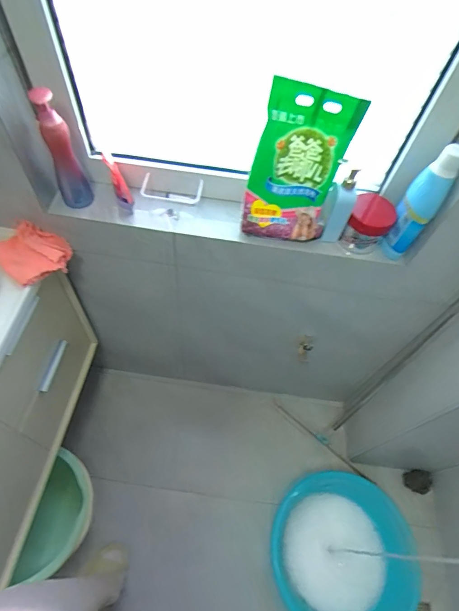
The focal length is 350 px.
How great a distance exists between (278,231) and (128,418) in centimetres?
99.2

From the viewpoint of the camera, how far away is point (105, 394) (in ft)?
4.588

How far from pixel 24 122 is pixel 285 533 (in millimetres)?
1387

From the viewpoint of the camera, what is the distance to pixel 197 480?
52.21 inches

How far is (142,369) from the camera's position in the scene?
1.378 metres

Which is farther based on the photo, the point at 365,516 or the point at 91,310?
the point at 365,516

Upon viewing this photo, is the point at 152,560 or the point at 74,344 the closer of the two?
the point at 74,344

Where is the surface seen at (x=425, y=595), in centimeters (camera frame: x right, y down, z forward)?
(65.6, 97.4, 118.9)

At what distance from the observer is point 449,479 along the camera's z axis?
1274 mm

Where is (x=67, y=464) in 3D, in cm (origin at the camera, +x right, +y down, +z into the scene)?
(-51.1, 50.4, 112.3)

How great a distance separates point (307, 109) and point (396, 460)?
1.266m

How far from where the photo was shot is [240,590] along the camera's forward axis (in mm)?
1163

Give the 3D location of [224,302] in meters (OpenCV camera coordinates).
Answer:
(-0.014, -0.010, 1.047)

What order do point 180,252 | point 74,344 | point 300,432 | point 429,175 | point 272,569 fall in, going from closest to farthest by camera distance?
point 429,175, point 180,252, point 74,344, point 272,569, point 300,432

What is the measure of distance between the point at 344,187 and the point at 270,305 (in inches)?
17.30

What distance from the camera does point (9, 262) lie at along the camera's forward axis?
76.6 centimetres

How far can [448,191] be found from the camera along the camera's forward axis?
657 mm

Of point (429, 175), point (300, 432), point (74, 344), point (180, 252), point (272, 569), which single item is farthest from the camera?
point (300, 432)

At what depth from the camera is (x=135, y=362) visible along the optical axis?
133.6cm

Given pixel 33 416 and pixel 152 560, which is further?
pixel 152 560

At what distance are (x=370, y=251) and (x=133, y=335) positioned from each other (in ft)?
2.595

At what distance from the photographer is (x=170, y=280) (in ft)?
3.154

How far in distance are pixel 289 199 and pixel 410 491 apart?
126.0 cm
